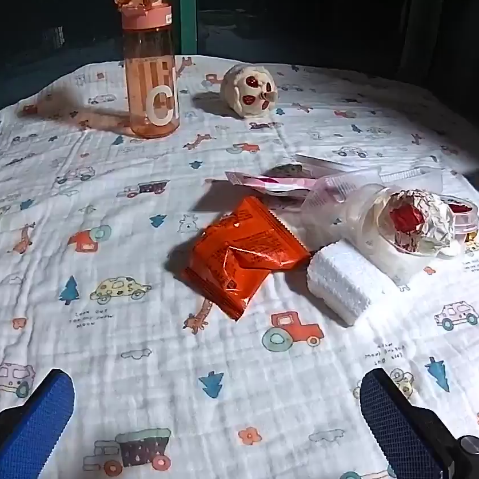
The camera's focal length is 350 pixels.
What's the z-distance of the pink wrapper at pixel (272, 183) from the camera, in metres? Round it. 0.31 m
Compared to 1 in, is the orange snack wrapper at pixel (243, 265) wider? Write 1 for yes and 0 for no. 1
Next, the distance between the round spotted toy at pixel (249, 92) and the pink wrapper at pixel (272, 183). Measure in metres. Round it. 0.25 m
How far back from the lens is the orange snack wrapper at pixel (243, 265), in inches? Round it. 11 in
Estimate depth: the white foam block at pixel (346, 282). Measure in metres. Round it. 0.25 m
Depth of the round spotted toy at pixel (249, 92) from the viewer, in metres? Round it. 0.47 m
